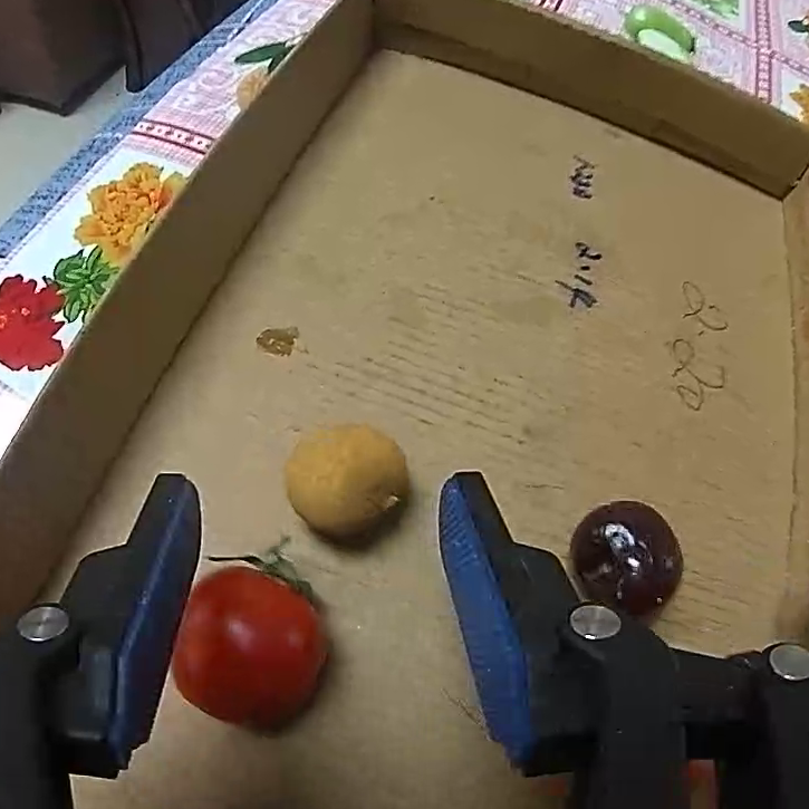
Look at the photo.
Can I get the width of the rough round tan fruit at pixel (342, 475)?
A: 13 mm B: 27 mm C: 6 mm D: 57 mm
B

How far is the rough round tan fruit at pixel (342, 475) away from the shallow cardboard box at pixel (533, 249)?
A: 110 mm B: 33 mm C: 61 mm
A

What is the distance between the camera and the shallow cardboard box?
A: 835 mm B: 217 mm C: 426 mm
B

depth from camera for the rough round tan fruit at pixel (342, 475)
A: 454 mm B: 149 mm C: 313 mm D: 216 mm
B

